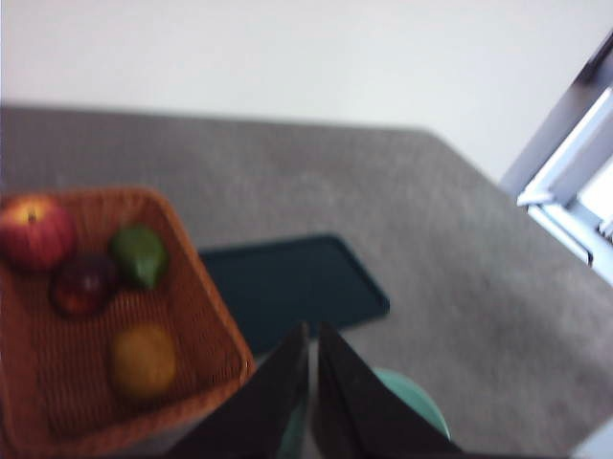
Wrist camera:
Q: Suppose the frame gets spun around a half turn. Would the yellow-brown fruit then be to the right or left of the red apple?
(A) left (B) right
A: A
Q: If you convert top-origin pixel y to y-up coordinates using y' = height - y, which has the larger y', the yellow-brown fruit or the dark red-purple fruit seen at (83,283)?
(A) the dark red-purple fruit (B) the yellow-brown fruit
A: A
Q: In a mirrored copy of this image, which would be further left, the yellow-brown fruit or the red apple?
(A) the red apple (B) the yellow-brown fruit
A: B
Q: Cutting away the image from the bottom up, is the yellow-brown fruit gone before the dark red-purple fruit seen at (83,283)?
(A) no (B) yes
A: B
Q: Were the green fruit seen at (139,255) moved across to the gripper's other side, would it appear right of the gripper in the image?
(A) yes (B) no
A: A
